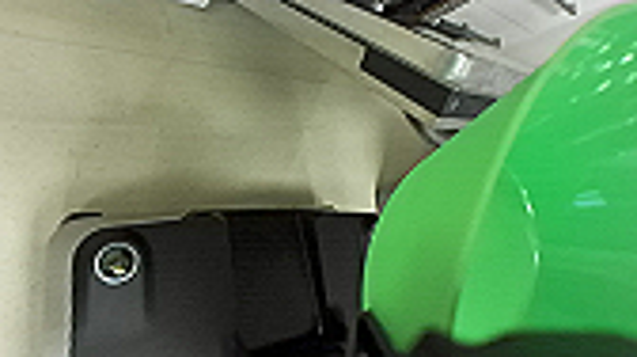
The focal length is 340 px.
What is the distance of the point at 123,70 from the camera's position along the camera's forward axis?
79.3 centimetres

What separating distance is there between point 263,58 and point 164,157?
1.387 feet

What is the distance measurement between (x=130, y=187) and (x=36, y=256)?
20.8cm

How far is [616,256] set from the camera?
0.172 metres

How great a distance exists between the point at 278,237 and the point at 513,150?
1.805 feet

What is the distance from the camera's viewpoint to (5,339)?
60.9 centimetres

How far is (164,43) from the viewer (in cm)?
85.6

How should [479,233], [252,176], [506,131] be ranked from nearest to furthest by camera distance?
[506,131], [479,233], [252,176]

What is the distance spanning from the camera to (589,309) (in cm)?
17.4

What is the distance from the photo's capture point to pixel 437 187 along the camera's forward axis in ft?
0.430

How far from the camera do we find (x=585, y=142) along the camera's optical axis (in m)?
0.171

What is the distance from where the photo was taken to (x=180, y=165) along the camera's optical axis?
2.744ft

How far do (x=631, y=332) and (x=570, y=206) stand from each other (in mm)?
69

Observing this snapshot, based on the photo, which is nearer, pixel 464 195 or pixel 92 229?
pixel 464 195

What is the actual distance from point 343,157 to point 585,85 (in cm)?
101.9

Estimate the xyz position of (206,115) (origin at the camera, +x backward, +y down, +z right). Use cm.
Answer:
(-89.4, -16.3, -29.1)

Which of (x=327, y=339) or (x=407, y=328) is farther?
(x=327, y=339)

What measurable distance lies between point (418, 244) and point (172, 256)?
0.479 meters

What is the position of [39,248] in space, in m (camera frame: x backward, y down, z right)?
(-0.661, 0.135, -0.536)

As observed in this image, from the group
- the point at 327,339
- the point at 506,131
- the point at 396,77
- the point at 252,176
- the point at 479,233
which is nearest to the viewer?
the point at 506,131

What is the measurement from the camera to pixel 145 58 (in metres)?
0.825

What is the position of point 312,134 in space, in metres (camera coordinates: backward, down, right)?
(-1.103, -0.140, -0.018)
